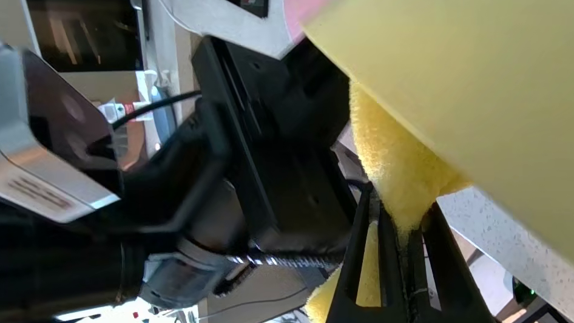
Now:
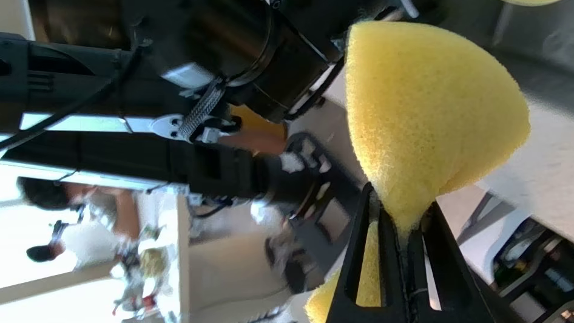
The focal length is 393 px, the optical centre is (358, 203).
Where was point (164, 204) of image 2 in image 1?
hidden
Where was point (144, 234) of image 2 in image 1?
hidden
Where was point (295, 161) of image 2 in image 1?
hidden
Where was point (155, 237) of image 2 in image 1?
hidden
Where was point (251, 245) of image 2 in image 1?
hidden
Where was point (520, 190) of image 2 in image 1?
[536, 275]
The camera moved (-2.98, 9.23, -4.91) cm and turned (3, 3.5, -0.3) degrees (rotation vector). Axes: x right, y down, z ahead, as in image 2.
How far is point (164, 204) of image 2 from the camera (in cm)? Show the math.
In image 1: hidden, so can't triangulate
Depth by eye ≈ 145.2 cm
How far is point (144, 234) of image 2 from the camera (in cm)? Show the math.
In image 1: hidden, so can't triangulate
Depth by eye ≈ 169.1 cm
